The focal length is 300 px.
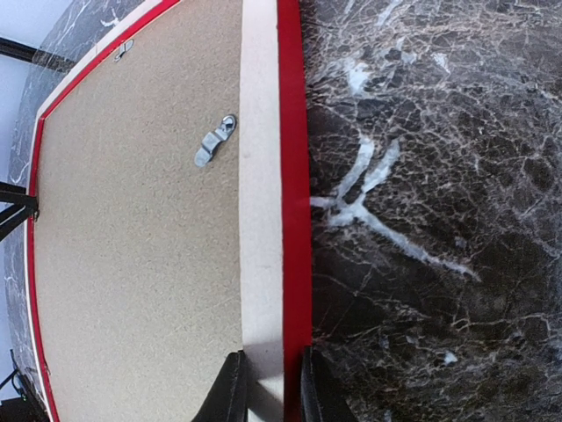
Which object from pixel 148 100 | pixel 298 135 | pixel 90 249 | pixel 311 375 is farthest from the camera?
pixel 90 249

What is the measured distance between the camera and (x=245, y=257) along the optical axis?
0.092 m

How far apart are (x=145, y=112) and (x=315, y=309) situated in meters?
0.132

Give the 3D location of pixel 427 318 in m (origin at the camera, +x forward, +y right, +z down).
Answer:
(0.080, 0.047, 0.033)

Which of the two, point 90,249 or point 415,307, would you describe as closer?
point 415,307

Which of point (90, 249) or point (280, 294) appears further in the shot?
point (90, 249)

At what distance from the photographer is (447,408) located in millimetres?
72

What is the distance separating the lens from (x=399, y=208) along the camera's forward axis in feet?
0.288

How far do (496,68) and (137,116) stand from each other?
17.0 cm

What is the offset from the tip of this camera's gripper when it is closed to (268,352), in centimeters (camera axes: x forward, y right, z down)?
(-0.8, -0.2, -0.8)

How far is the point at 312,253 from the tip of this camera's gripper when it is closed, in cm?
4.1

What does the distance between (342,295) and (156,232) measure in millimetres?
89

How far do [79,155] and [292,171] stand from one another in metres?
0.185

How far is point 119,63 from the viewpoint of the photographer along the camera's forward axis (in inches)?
6.82

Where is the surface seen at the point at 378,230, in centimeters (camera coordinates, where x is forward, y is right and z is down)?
(9.1, 3.3, 0.6)

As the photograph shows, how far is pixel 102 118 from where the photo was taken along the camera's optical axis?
0.178 meters

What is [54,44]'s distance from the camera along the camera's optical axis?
363mm

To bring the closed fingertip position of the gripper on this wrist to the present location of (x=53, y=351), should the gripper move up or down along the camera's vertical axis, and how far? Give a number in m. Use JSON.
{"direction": "down", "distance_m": 0.088}

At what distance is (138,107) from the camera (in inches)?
6.03

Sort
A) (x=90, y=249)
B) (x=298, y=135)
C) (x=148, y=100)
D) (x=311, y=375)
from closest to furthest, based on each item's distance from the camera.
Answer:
(x=311, y=375) → (x=298, y=135) → (x=148, y=100) → (x=90, y=249)

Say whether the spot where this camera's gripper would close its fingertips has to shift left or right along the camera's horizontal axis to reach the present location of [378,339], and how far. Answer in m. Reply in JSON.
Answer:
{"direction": "right", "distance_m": 0.034}

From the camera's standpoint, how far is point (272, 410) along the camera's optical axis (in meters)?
0.084

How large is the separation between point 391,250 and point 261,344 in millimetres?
50

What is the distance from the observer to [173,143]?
0.133 metres

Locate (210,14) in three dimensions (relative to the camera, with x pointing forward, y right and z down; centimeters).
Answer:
(13.0, -3.3, -10.2)

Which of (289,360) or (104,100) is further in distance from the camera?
(104,100)

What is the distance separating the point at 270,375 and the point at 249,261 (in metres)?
0.037
